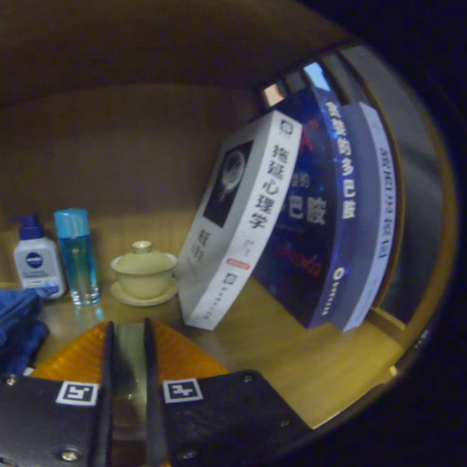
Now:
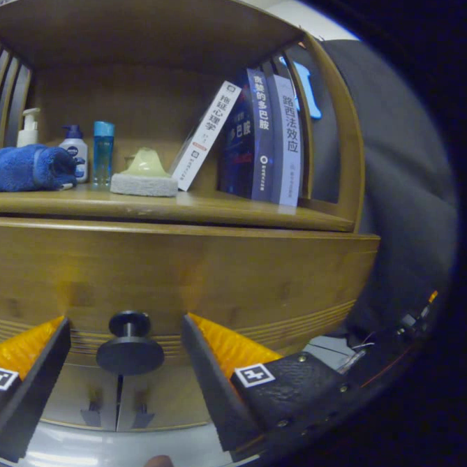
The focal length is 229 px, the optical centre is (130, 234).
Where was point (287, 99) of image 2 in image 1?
[384, 154]
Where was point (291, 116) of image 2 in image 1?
[390, 191]
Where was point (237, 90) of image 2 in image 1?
[297, 129]
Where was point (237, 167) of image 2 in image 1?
[287, 266]
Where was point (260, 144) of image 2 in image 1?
[340, 248]
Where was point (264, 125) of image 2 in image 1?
[349, 210]
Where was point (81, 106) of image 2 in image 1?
[37, 169]
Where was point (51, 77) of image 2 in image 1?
out of view
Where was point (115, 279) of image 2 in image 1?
out of view
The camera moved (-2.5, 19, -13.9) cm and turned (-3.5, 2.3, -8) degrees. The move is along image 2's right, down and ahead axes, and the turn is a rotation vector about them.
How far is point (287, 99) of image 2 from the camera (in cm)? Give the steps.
Match in image 1: (384, 154)
Lens distortion: too large to triangulate
Depth by eye ≈ 22.6 cm
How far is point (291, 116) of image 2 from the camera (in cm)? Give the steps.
Match in image 1: (390, 191)
Lens distortion: too large to triangulate
Depth by eye ≈ 23.4 cm
